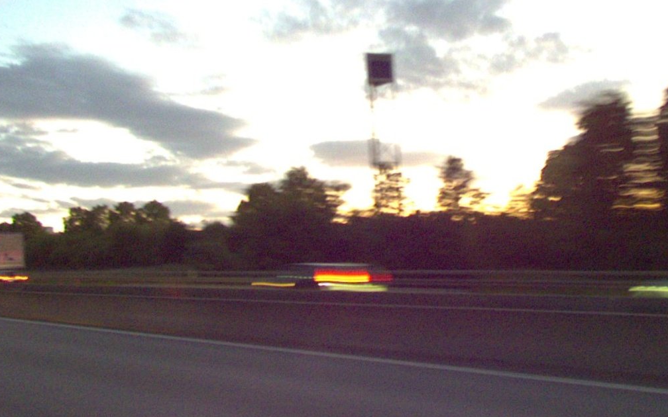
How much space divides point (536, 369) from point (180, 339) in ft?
28.3

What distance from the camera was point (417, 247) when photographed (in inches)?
2307

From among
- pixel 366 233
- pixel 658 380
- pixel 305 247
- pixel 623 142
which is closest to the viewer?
pixel 658 380

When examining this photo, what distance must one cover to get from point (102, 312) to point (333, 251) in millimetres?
39038

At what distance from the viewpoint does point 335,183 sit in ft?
209

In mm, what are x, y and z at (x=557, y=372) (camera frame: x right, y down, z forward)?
(3111, 2213, 8921)

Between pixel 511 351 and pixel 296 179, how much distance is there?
6890 cm

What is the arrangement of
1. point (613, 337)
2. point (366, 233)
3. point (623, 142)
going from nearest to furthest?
point (613, 337) < point (623, 142) < point (366, 233)

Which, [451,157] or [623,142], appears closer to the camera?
[623,142]

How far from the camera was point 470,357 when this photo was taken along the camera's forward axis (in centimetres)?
1001

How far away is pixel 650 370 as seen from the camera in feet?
26.9

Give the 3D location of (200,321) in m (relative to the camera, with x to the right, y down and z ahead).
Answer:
(-3.08, 2.55, 15.31)

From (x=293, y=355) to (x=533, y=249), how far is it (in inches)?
1146

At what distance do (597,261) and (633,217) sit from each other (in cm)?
297

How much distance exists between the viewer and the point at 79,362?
442 inches

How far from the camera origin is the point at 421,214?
60172 millimetres

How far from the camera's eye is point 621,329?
28.2ft

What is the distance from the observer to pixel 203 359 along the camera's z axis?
11200mm

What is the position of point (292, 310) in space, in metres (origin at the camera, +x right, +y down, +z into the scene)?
(-0.82, 2.00, 13.18)

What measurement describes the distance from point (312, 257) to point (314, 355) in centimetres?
4386

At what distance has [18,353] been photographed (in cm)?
1250

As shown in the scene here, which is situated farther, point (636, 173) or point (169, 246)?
point (169, 246)
